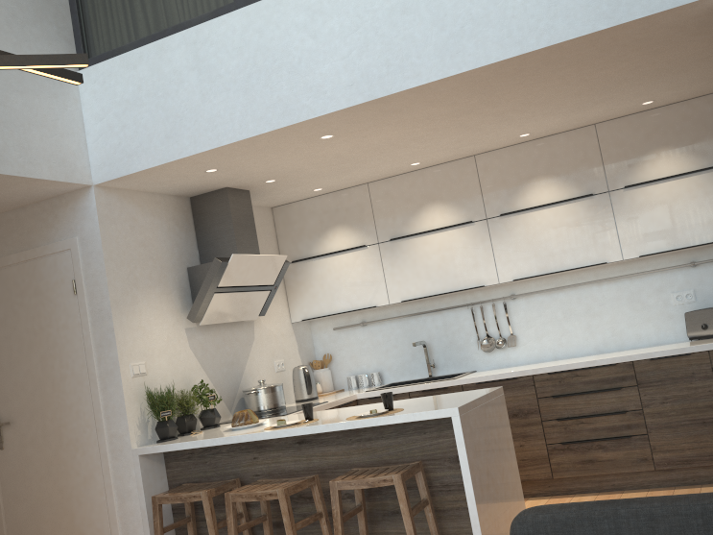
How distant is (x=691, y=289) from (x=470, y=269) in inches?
58.8

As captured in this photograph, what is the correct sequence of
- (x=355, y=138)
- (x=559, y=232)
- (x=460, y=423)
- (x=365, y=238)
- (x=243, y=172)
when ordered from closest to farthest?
(x=460, y=423) → (x=355, y=138) → (x=243, y=172) → (x=559, y=232) → (x=365, y=238)

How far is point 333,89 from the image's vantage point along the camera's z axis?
14.2 feet

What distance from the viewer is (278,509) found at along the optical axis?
4706 millimetres

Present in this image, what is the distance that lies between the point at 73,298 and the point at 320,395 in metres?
2.28

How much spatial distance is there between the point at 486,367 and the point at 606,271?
1.14 meters

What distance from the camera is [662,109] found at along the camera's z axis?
5.63m

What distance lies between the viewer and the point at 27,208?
520 cm

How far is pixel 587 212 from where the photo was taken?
583 centimetres

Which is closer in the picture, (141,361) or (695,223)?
(141,361)

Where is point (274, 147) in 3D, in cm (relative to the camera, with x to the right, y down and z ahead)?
(-47, -69, 485)

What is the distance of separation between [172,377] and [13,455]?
1.08 metres

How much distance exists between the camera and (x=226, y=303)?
18.7ft

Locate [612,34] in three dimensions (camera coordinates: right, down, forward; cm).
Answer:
(116, -105, 386)

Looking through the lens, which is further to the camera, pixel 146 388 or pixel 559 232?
pixel 559 232

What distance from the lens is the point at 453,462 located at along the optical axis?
4.29 meters

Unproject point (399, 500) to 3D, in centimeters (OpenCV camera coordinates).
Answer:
(20, 108, 397)

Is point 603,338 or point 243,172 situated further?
point 603,338

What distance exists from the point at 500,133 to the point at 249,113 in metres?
1.86

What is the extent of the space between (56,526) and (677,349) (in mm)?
3943

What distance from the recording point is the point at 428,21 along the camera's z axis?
411cm

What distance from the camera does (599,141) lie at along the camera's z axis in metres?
5.80

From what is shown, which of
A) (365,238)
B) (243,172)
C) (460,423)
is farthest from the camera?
(365,238)
